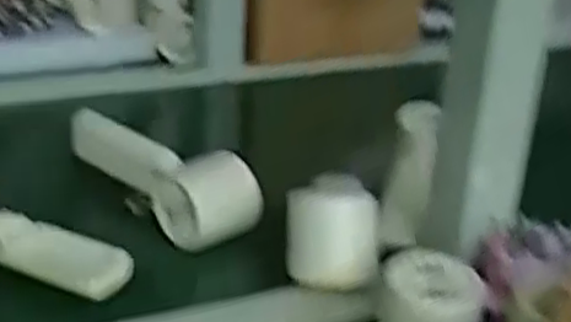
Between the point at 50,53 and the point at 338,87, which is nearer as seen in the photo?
the point at 50,53

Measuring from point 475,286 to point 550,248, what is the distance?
7.0 cm

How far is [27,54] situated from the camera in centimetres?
84.4

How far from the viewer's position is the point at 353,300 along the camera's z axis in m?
0.53

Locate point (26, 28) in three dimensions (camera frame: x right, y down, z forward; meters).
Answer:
(-0.272, -0.138, 0.887)

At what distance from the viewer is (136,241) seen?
670 millimetres

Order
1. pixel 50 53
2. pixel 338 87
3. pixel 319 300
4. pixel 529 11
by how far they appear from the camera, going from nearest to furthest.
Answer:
pixel 529 11 < pixel 319 300 < pixel 50 53 < pixel 338 87

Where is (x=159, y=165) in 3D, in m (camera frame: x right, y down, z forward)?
(-0.093, 0.003, 0.627)

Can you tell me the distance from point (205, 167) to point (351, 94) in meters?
0.40

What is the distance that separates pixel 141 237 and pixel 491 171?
28.0 cm

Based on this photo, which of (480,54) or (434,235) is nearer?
(480,54)

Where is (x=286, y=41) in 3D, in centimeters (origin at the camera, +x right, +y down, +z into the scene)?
(0.1, -13.6, 97.1)

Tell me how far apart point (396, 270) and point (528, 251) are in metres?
0.08

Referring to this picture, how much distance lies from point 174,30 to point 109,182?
332 millimetres

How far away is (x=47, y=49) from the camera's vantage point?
850mm

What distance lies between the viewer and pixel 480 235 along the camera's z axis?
53.8 cm

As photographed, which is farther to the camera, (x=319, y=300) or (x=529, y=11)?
(x=319, y=300)

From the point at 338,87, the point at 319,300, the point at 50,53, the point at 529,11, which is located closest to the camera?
the point at 529,11

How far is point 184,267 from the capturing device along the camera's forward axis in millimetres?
694

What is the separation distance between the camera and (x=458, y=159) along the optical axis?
522mm

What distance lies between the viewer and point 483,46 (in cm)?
48.4

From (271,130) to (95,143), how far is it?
34.6cm

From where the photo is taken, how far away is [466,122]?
50.9cm
